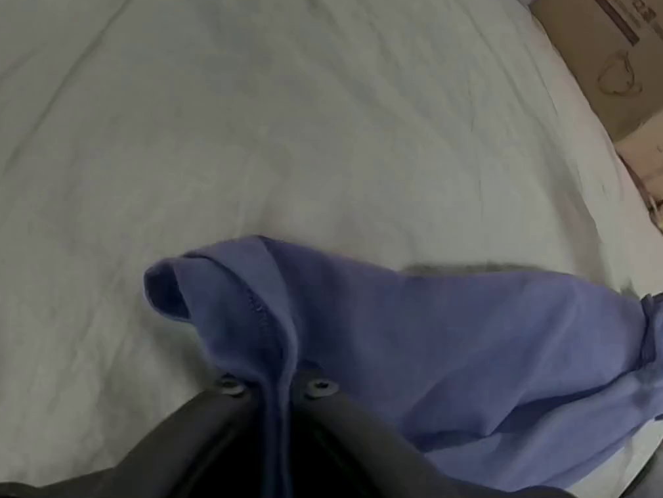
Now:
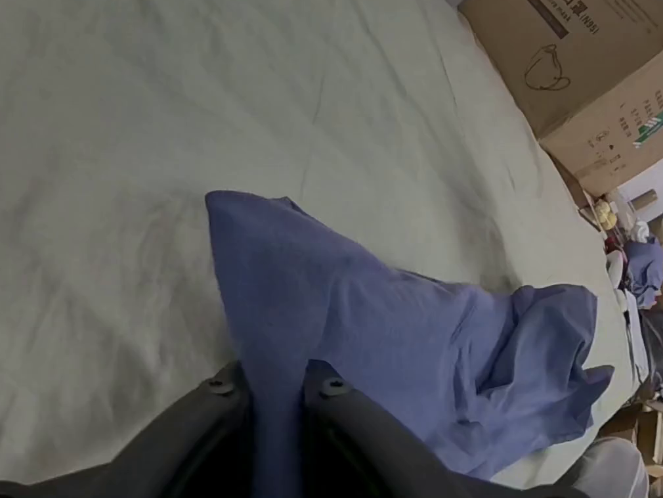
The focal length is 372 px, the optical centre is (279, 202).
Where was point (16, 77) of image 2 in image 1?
[218, 70]
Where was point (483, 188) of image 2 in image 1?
[586, 195]
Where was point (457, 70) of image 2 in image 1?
[548, 76]
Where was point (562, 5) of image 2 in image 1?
[632, 11]
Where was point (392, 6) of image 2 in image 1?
[489, 10]
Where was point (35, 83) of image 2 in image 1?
[241, 78]
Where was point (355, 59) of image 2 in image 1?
[483, 68]
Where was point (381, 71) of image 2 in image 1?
[502, 79]
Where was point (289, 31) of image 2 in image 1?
[431, 38]
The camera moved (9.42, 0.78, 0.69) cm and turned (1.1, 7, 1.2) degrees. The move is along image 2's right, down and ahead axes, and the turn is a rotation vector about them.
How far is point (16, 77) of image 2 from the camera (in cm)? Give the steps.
In image 1: (218, 70)
Lens distortion: too large to triangulate
Depth by eye ≈ 16.7 cm
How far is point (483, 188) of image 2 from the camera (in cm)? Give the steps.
In image 1: (586, 195)
Lens distortion: too large to triangulate
Depth by eye ≈ 39.8 cm
